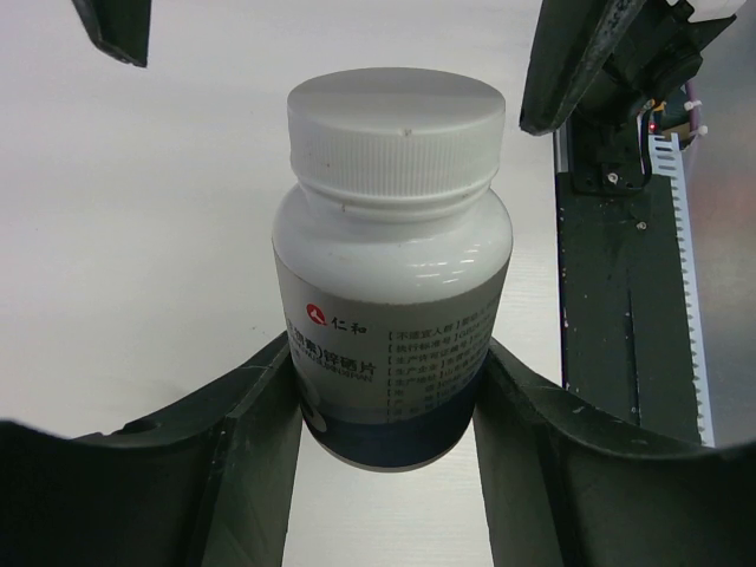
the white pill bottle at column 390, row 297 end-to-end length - 3.6 inches
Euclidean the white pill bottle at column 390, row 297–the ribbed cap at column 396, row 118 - 1.2 inches
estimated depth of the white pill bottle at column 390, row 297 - 3.2 inches
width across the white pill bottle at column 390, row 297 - 1.8 inches
